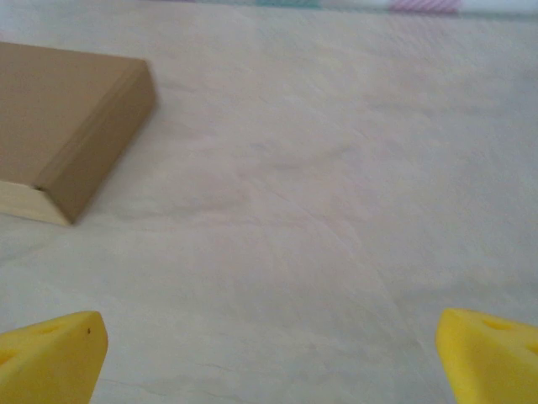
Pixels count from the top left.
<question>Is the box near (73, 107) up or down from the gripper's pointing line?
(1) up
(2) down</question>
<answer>1</answer>
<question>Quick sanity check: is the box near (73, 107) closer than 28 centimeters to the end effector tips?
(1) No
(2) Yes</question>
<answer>2</answer>
